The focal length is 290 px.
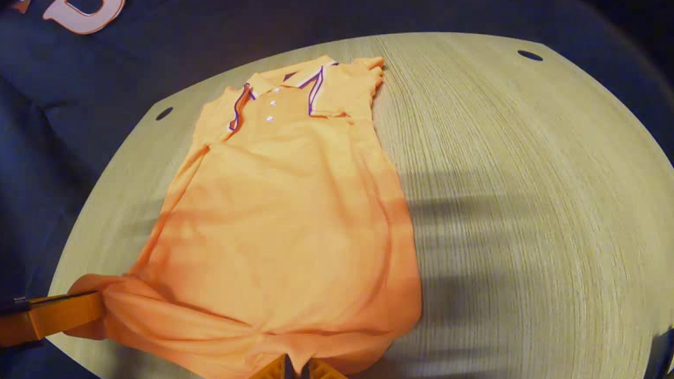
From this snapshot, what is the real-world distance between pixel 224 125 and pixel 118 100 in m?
0.526

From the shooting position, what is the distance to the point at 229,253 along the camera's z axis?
22.0cm

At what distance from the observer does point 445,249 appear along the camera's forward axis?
185 mm

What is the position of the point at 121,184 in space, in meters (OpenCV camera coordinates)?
(-0.381, -0.033, 0.397)

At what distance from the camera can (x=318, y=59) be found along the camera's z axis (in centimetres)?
46.7

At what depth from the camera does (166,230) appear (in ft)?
0.848

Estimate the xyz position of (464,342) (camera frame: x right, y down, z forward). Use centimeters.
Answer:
(8.5, 10.1, 13.7)

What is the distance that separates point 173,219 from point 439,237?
0.868 ft

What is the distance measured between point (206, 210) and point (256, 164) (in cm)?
7.7

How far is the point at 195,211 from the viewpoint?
0.874 feet

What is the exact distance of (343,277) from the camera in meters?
0.183

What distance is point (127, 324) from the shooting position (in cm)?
15.0

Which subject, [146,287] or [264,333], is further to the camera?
[146,287]

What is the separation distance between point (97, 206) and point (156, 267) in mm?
311

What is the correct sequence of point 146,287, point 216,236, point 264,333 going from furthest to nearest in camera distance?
point 216,236
point 146,287
point 264,333

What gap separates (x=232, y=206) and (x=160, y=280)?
109 mm

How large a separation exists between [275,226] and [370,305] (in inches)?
4.32

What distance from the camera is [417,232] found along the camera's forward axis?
0.200m

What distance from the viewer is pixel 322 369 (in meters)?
0.107

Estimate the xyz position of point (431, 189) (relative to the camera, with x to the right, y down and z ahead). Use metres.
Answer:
(0.078, -0.003, 0.224)

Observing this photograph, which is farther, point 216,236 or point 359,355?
point 216,236

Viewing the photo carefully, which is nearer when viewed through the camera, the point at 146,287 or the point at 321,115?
the point at 146,287

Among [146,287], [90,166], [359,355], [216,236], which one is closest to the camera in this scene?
[359,355]
